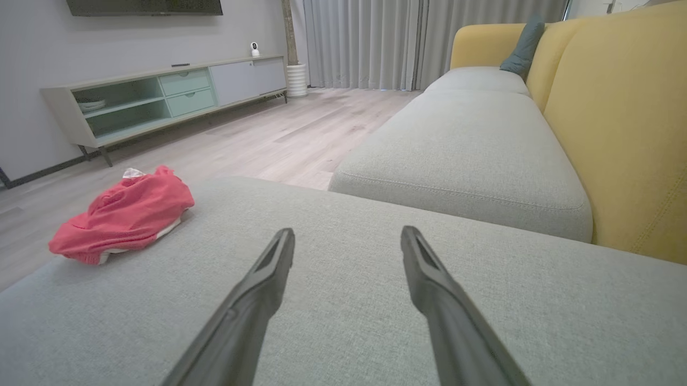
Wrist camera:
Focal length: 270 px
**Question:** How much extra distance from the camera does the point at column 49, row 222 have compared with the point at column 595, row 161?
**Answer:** 2.0 ft.

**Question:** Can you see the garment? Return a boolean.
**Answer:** True

